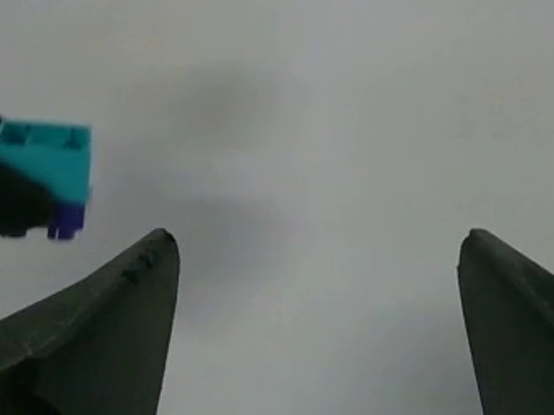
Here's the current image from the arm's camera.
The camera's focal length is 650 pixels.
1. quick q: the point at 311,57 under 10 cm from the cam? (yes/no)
No.
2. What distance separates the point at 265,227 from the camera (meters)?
0.36 m.
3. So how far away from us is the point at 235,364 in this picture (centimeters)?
36 cm.
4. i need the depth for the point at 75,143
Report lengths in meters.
0.23 m.
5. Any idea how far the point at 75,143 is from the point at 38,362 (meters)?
0.16 m.
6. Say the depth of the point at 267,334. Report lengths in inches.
14 in.
